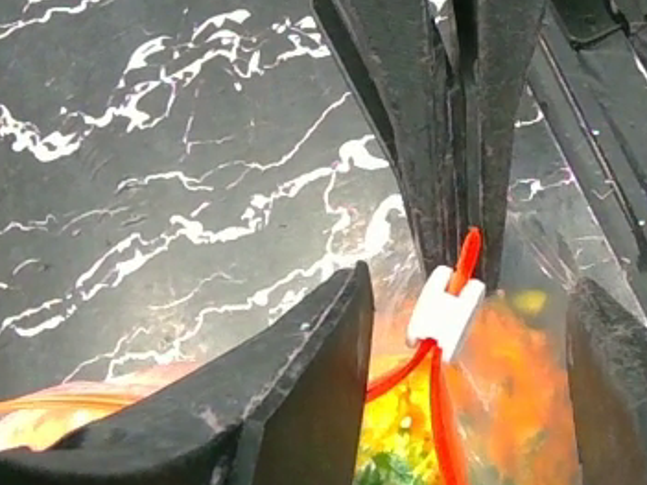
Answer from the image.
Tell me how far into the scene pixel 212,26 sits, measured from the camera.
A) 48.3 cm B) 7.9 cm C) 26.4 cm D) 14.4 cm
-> A) 48.3 cm
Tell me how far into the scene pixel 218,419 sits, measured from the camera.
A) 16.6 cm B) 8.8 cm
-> B) 8.8 cm
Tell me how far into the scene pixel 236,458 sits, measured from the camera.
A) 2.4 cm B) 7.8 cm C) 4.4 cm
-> B) 7.8 cm
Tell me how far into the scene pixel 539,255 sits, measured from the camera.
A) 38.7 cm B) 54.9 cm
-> A) 38.7 cm
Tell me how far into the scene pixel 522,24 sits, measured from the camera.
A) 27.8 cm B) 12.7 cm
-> B) 12.7 cm
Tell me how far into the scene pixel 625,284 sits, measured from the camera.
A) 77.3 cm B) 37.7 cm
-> B) 37.7 cm
